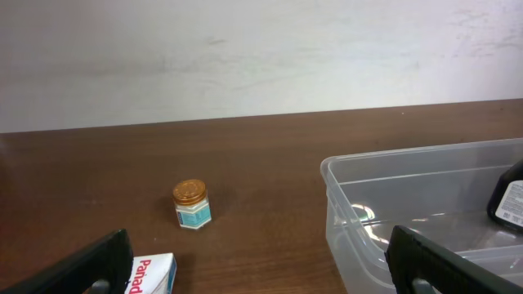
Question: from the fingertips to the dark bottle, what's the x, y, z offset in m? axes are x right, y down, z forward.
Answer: (0.275, 0.030, 0.201)

